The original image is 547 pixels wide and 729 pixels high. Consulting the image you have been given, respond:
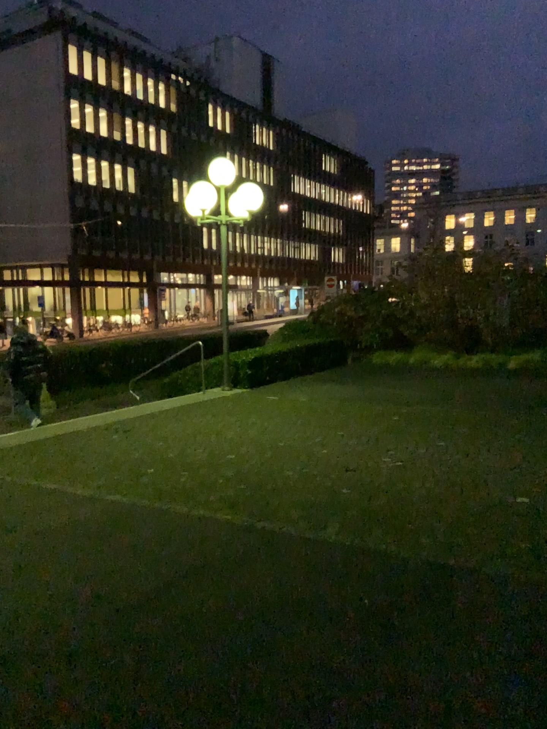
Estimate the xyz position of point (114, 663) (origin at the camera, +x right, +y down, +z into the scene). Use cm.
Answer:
(-72, 139, 275)

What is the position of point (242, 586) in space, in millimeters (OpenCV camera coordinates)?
(-171, 1309, 3455)

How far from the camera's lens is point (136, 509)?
15.6 ft

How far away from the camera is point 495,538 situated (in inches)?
159

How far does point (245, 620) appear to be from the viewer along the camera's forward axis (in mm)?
3082

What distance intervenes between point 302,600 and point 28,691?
54.6 inches

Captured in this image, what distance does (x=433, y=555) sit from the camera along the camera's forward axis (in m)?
3.79

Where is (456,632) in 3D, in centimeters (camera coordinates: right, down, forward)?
(88, 132, 291)

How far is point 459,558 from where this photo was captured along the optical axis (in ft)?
12.3

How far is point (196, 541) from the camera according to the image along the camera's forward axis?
412 centimetres

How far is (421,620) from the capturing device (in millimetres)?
3027

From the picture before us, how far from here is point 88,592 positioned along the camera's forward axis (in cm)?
343

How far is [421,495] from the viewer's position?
4.86 metres

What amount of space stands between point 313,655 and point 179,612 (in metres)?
0.79
